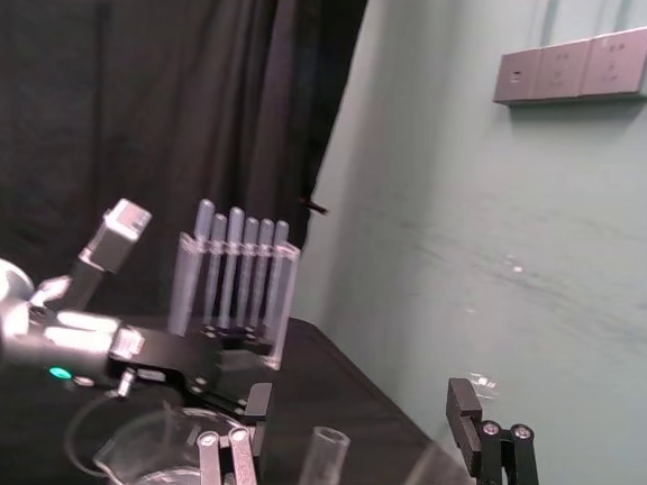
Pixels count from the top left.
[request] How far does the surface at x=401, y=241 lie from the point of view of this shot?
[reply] The depth is 99.6 cm.
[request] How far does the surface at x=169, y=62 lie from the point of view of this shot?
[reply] The depth is 111.3 cm.
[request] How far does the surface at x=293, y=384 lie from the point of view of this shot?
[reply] The depth is 61.7 cm.
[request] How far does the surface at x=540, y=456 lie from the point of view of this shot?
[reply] The depth is 67.1 cm.
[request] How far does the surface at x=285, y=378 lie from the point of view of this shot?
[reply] The depth is 62.6 cm.
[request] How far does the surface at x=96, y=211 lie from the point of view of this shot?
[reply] The depth is 113.5 cm.
